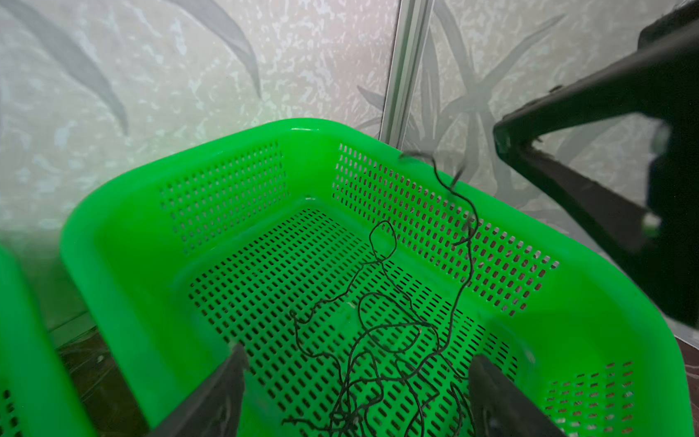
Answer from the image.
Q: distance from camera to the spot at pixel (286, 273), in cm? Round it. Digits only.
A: 29
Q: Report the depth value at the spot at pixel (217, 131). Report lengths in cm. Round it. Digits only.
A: 29
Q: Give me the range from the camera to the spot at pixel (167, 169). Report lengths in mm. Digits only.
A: 245
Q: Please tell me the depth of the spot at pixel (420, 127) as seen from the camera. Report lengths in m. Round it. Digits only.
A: 0.47
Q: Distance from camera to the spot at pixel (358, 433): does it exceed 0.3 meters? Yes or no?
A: No
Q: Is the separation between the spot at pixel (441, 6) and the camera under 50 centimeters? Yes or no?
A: Yes
